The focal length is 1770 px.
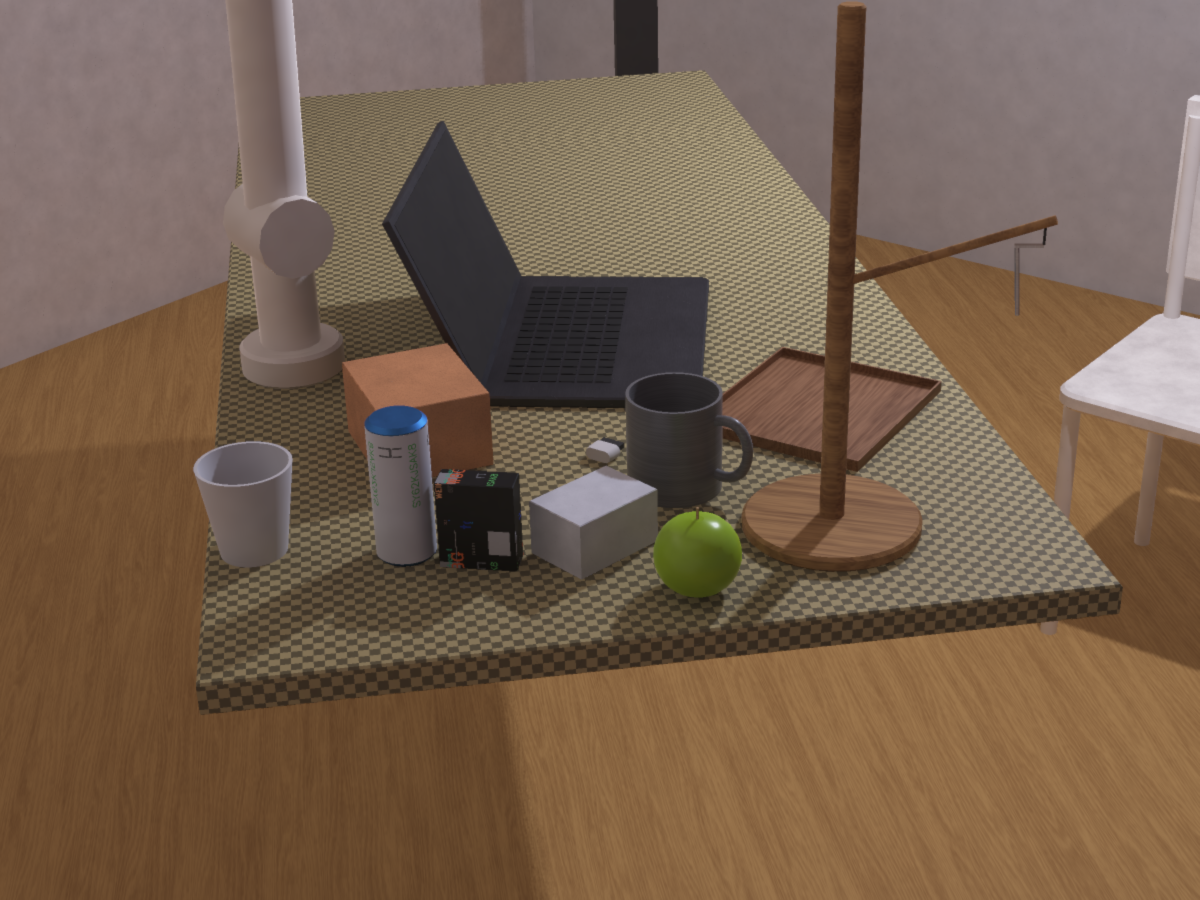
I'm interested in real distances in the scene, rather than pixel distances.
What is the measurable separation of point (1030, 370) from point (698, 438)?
2.592 metres

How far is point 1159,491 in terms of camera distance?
3505 millimetres

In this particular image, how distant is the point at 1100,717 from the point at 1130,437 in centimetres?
103.2

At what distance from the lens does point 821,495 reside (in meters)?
1.566

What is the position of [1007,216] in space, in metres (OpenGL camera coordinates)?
(1.038, 0.595, -4.520)

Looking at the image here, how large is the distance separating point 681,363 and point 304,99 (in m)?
1.230

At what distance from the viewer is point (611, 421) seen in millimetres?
1788

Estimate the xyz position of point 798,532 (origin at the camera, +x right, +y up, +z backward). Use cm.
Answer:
(17.3, -7.2, -155.1)

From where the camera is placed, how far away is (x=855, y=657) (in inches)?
118.60

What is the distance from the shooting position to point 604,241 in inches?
88.54

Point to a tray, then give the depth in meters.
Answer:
[796, 406], 1.801 meters

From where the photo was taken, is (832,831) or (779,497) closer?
(779,497)

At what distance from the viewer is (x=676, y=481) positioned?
5.287 ft

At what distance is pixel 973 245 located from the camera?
1.429m

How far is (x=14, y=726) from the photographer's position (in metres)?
2.894

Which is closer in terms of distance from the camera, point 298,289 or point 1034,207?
point 298,289

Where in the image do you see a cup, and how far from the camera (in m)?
(250, 507), 1.512 m

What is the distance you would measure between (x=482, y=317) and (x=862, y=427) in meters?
0.435

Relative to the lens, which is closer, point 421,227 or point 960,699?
point 421,227
